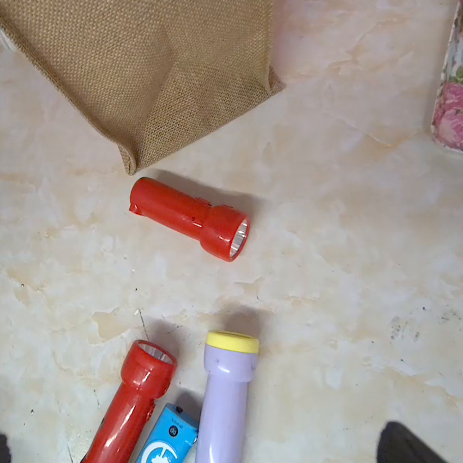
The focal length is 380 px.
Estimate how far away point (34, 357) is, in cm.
40.4
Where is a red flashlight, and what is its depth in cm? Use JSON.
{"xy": [148, 368], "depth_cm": 32.6}
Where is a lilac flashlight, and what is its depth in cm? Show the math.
Location: (230, 356)
Edge pixels: (201, 415), (244, 420)
Size in the image = √((244 − 201)² + (420 − 415)²) = 43 px
Real size ≈ 3.5 cm
Depth = focal length × real size / size in the image = 380 × 3.5 / 43 = 30.9 cm
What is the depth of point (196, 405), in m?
0.350
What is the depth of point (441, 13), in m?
0.377
